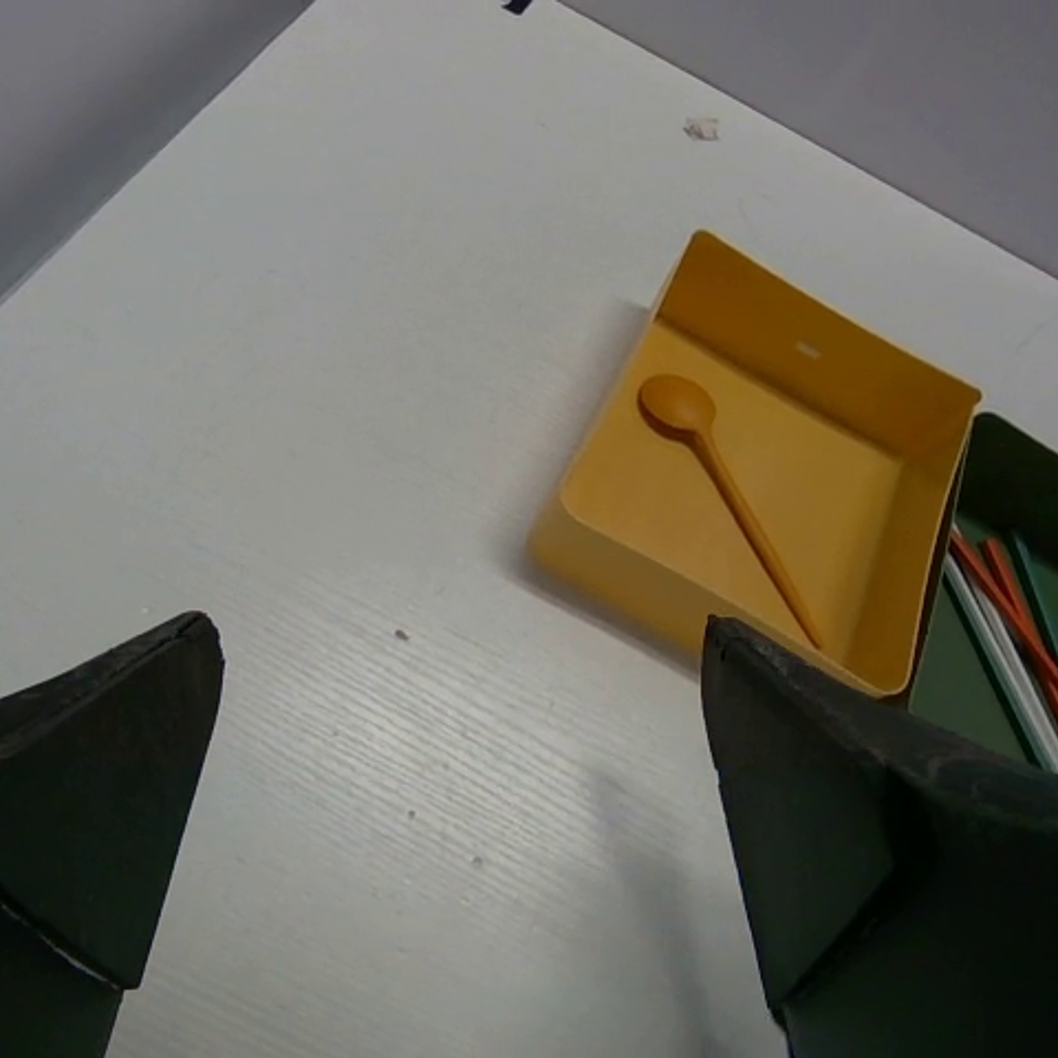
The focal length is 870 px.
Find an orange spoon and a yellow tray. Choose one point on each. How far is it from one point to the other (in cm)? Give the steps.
Orange spoon: at (673, 402), depth ≈ 49.0 cm
Yellow tray: at (840, 430), depth ≈ 52.2 cm
Difference across the image ≈ 10.9 cm
Depth difference = 52.2 - 49.0 = 3.2 cm
Total distance = sqrt(difference across the image^2 + depth difference^2) = sqrt(10.9^2 + 3.2^2) = 11.4 cm
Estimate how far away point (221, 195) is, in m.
0.483
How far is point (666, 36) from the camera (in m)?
0.618
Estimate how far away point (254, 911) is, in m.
0.341
